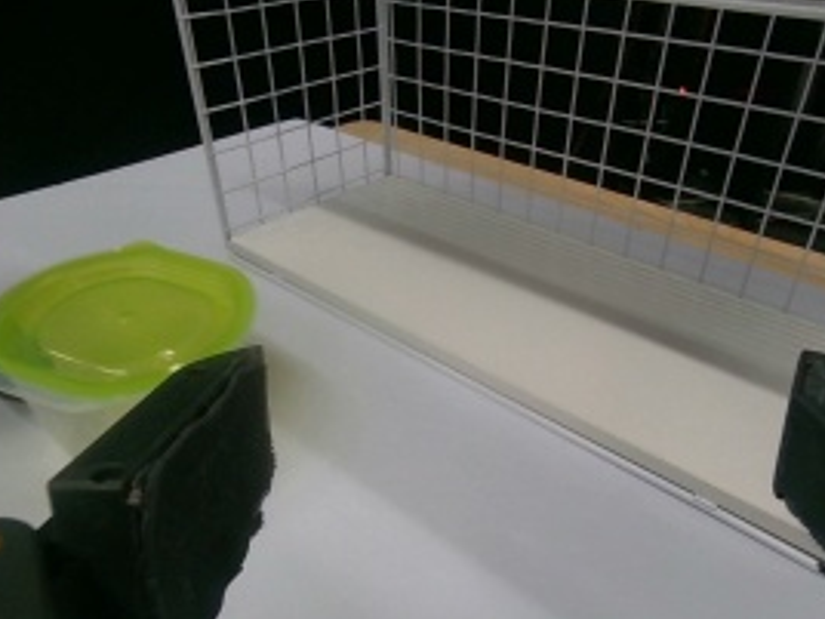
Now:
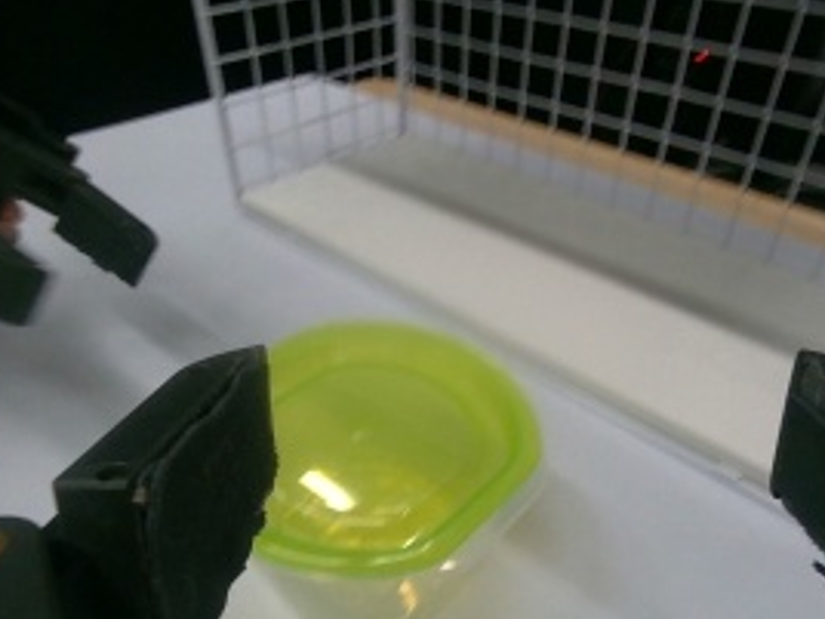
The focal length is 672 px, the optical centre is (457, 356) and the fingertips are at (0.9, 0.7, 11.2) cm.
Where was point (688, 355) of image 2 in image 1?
[666, 387]
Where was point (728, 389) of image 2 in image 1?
[704, 420]
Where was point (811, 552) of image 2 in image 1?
[795, 572]
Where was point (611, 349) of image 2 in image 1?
[590, 383]
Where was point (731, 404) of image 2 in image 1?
[707, 435]
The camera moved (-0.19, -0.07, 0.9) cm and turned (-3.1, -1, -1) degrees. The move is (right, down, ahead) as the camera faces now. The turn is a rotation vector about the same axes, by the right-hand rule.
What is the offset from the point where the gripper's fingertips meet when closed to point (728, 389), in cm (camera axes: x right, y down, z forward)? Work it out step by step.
Same point in image 1: (704, 420)
Lens distortion: small
Corrected for the turn = (704, 420) rotated by (3.1, 1, 1) degrees = (716, 388)
Parallax in x = 716 - 728 = -12 px
Pixels from centre = 716 - 457 = 259 px
Depth = (focal length × move right - pixels from centre × move ahead) / parallax = (672 × (-0.19) - 259 × 0.9) / (-12) = (-127.68 - 233.1) / (-12) = -360.78 / (-12) = 30.1 cm
Right of the camera = (x - centre x) × depth / focal length = (728 - 457) × 30.1 / 672 = 12.1 cm
Down from the camera = (y - centre y) × depth / focal length = (389 - 356) × 30.1 / 672 = 1.5 cm
Offset = (right, down, depth) - fingertips = (12.1, 1.5, 30.1) - (0.9, 0.7, 11.2) = (11.2, 0.8, 18.9) cm
Between the fingers? no
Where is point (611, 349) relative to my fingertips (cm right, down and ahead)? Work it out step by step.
Same point in image 1: (590, 383)
Lens distortion: small
Corrected for the turn = (590, 383) rotated by (3.1, 1, 1) degrees = (602, 349)
Parallax in x = 602 - 611 = -9 px, too small to triangulate
Estimated depth ≈ 31.6 cm
Right of the camera = (x - centre x) × depth / focal length = (611 - 457) × 31.6 / 672 = 7.2 cm
Down from the camera = (y - centre y) × depth / focal length = (349 - 356) × 31.6 / 672 = -0.3 cm
Offset = (right, down, depth) - fingertips = (7.2, -0.3, 31.6) - (0.9, 0.7, 11.2) = (6.3, -1.0, 20.4) cm
Between the fingers? no
